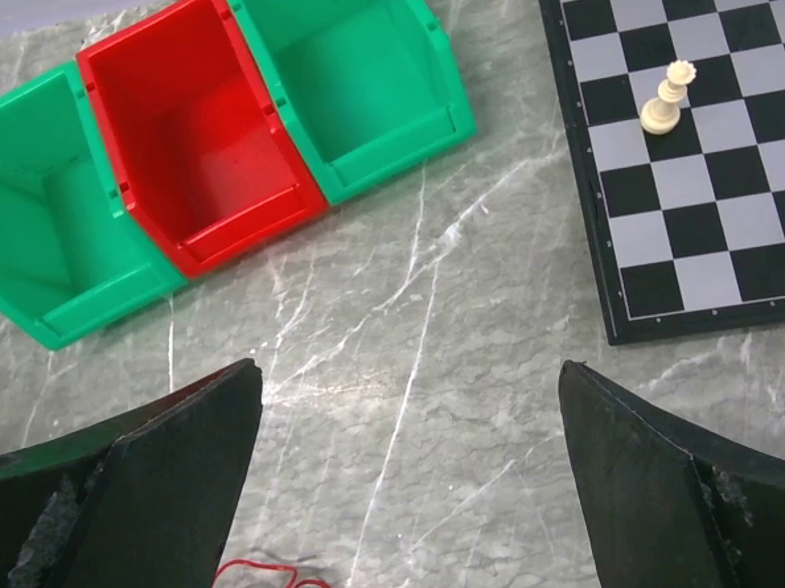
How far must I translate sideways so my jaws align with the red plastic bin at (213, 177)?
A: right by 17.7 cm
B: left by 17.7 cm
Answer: B
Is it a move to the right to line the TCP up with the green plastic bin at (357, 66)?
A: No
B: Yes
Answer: A
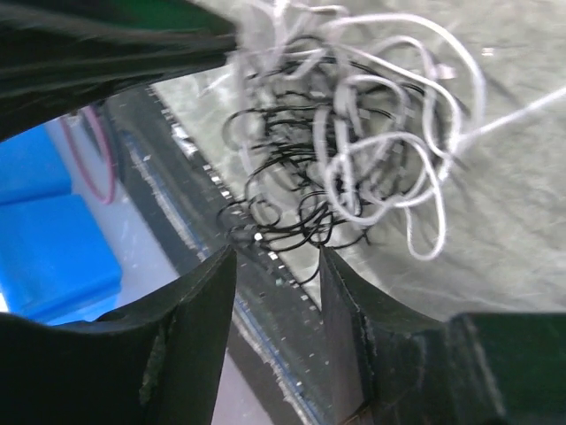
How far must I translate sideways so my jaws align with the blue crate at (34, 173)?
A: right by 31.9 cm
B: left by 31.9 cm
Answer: B
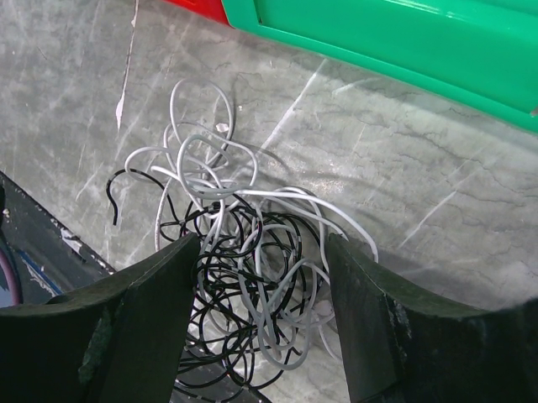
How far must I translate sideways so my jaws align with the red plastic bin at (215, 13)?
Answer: Left by 1.9 cm.
